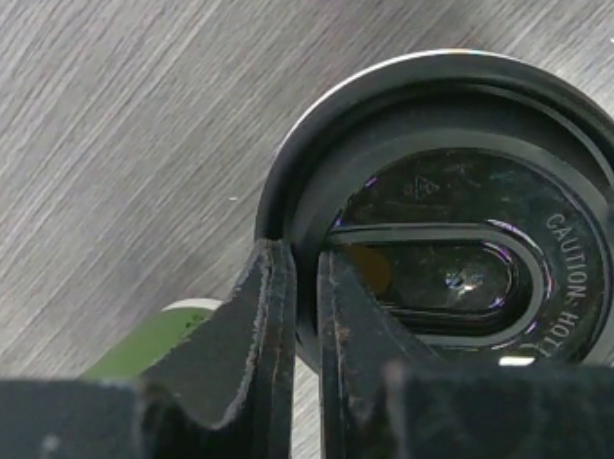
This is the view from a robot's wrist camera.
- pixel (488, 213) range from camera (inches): 5.5
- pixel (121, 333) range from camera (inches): 12.4
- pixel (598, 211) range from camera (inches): 5.3
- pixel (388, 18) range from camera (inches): 9.9
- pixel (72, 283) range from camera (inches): 12.2
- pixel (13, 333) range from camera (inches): 12.8
